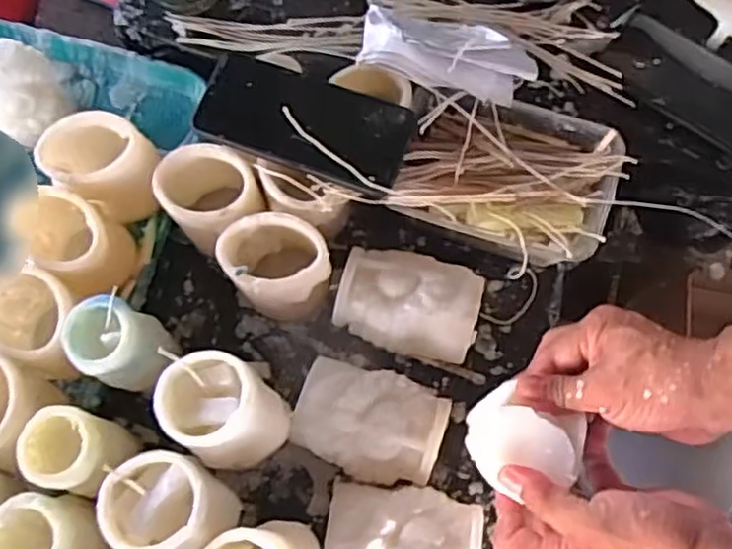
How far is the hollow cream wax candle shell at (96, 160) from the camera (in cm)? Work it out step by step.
Opposite edges: (38, 138), (158, 207)
Actual size across the line of sight ≈ 11.1 cm
Size in the image = √((158 - 38)² + (207 - 138)²) = 138 px
Focal length ≈ 710 px
Distance = focal length × actual size / size in the image = 710 × 11.1 / 138 = 57.1 cm
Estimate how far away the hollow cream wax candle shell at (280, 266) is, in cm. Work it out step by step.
Opposite edges: (216, 259), (331, 260)
Actual size across the line of sight ≈ 8.9 cm
Size in the image = √((331 - 216)² + (260 - 259)²) = 115 px
Distance = focal length × actual size / size in the image = 710 × 8.9 / 115 = 54.9 cm
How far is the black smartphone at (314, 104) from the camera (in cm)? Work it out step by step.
Opposite edges: (205, 89), (404, 156)
Actual size across the line of sight ≈ 15.7 cm
Size in the image = √((404 - 205)² + (156 - 89)²) = 210 px
Distance = focal length × actual size / size in the image = 710 × 15.7 / 210 = 53.1 cm
